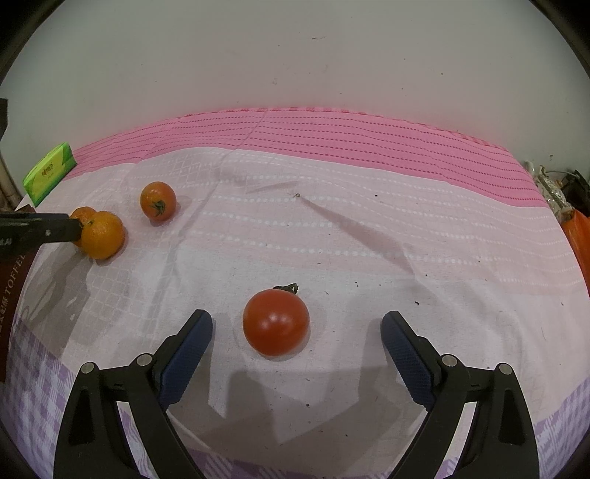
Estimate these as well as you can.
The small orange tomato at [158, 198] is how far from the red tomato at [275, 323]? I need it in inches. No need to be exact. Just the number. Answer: 5
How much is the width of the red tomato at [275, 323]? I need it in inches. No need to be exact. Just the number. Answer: 1
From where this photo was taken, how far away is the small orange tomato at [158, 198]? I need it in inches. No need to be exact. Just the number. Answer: 6
